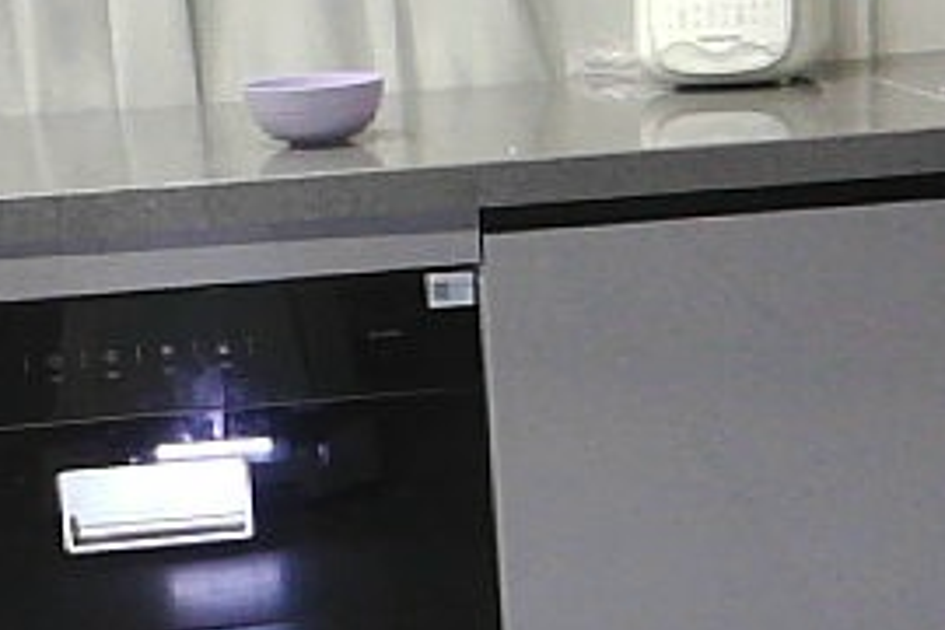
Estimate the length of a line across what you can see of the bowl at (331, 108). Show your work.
Actual size ≈ 11.3 cm
Opposite edges: (254, 117), (380, 104)
Size in pixels = √((380 − 254)² + (117 − 104)²) = 127 px
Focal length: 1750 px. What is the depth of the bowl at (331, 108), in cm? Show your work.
Distance from the camera = focal length × actual size ÷ size in pixels = 1750 × 11.3 ÷ 127 = 155.7 cm
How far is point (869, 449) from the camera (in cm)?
156.2
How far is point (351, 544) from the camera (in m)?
1.55
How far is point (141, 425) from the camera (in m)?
1.50
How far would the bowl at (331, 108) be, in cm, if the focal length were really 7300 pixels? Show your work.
Distance from the camera = focal length × actual size ÷ size in pixels = 7300 × 11.3 ÷ 127 = 649.5 cm
